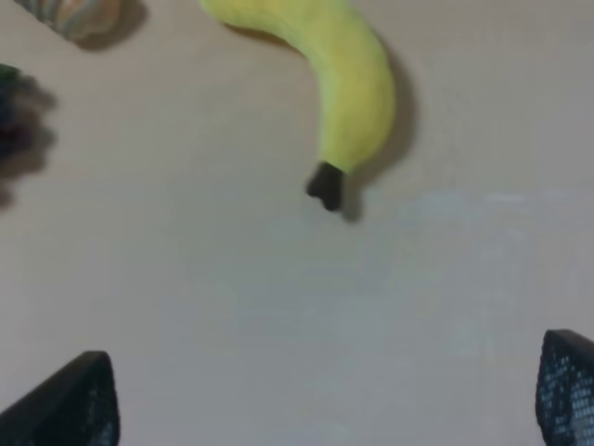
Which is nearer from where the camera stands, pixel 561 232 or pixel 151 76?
pixel 561 232

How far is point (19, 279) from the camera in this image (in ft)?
1.29

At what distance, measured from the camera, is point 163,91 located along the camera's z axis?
0.42 meters

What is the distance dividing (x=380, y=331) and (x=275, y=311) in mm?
71

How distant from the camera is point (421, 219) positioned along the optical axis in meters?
0.38

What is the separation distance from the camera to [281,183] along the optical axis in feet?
1.30

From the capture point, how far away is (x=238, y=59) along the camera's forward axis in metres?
0.42

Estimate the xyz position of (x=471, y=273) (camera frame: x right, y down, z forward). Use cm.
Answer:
(11.3, 3.3, 37.1)

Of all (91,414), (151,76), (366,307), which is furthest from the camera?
(151,76)

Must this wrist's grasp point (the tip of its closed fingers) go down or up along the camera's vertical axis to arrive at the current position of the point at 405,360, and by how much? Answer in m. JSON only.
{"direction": "down", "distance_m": 0.058}

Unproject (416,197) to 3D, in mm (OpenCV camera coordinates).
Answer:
(80, -18, 386)

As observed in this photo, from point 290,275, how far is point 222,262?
0.05 meters

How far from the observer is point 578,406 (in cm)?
10.0

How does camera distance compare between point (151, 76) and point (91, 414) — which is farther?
point (151, 76)

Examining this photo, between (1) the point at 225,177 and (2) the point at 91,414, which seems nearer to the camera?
(2) the point at 91,414

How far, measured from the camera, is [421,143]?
396mm

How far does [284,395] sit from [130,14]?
1.005 feet

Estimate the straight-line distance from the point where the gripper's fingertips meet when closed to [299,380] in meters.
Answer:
0.26

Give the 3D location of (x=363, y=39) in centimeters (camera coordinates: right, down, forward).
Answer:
(4.1, -11.9, 36.6)

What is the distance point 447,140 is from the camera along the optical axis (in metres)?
0.40

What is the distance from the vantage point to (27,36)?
0.44 m

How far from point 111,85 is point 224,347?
0.698 ft

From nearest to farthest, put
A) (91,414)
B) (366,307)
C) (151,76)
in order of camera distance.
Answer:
(91,414)
(366,307)
(151,76)

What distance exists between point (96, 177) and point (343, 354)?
214 mm

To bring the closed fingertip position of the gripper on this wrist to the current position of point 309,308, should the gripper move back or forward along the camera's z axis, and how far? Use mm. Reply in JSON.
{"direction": "forward", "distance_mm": 255}

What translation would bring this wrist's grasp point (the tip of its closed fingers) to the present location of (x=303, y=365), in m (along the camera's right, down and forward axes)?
(0.001, 0.062, 0.249)

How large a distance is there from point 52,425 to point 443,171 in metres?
0.33
